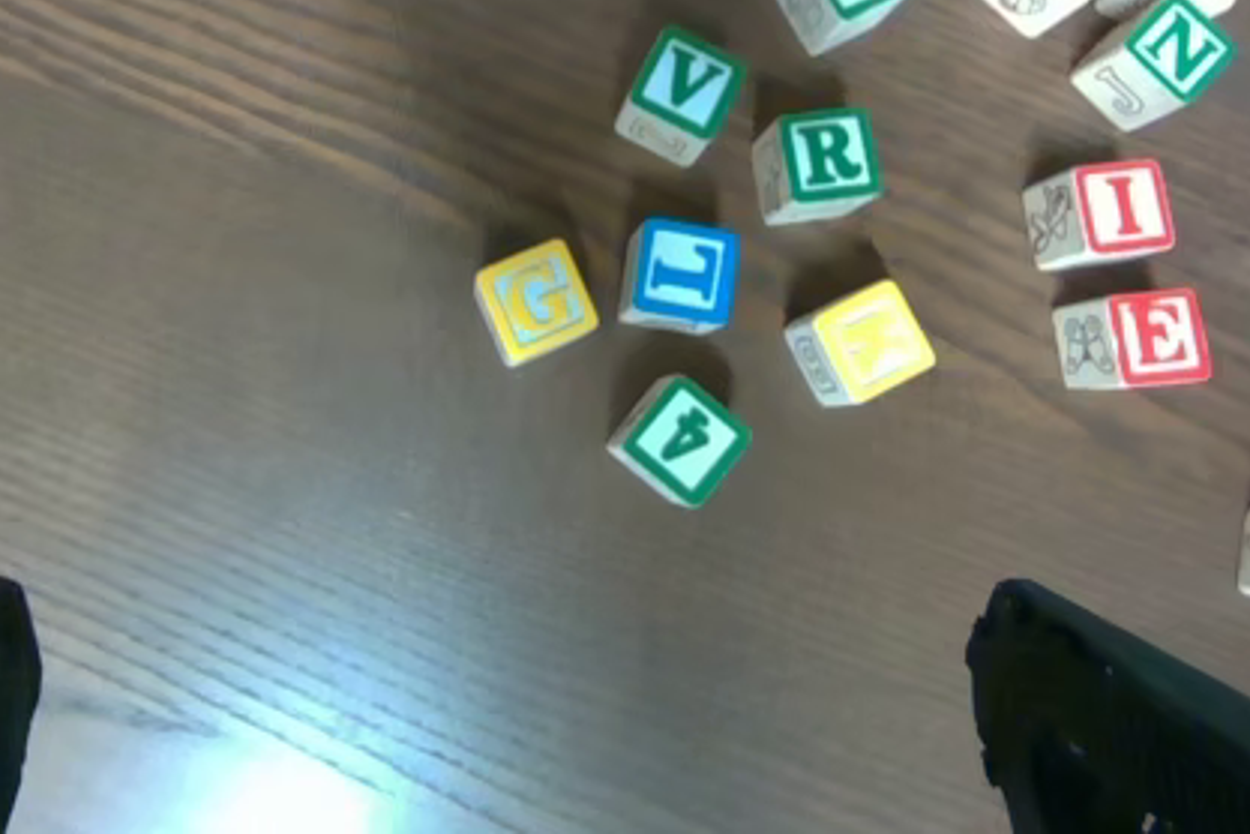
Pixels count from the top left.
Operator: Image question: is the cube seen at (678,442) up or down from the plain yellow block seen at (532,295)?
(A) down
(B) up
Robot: (A) down
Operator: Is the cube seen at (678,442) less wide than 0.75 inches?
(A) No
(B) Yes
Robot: (A) No
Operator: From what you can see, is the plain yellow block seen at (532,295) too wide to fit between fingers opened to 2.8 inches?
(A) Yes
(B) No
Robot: (B) No
